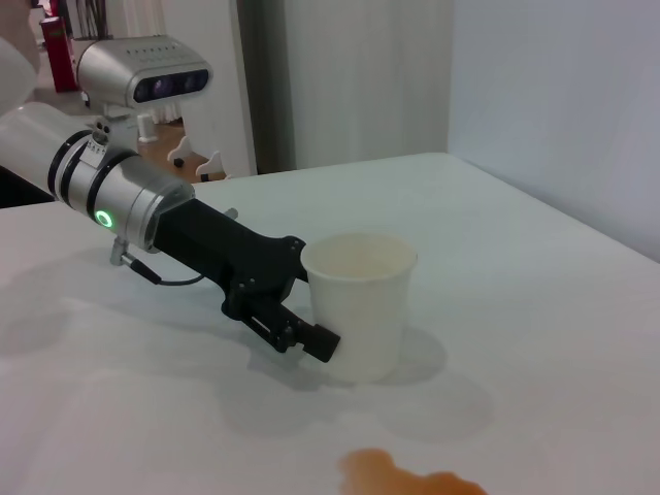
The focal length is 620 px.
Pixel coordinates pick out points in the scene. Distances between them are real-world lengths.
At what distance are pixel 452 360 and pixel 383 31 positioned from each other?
0.851 m

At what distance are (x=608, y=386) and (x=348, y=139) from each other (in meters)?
1.052

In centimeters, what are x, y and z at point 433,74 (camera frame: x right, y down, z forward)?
(15.5, -27.9, 100.3)

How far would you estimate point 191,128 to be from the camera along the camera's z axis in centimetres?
220.5

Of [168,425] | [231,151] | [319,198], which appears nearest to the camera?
[168,425]

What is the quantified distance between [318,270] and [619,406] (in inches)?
7.87

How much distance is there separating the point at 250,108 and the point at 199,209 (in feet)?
5.286

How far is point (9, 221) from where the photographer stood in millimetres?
640

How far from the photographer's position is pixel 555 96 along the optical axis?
62.3 centimetres

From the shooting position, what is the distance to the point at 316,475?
331mm

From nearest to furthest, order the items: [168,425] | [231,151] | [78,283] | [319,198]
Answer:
1. [168,425]
2. [78,283]
3. [319,198]
4. [231,151]

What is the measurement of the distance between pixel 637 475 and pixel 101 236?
1.610ft

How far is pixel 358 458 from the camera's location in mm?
342

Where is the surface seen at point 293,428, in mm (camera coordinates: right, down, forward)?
(-25, 104, 364)

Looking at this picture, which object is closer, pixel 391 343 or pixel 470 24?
pixel 391 343

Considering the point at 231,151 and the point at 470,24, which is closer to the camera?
the point at 470,24

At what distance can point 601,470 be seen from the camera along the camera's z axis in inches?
13.17

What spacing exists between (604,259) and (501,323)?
0.495 feet

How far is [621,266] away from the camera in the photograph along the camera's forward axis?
0.539 meters

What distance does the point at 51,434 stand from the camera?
360 mm

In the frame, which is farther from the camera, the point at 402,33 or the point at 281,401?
the point at 402,33

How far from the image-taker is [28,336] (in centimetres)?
45.1

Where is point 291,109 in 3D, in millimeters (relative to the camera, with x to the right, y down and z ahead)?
(-126, -386, 1729)
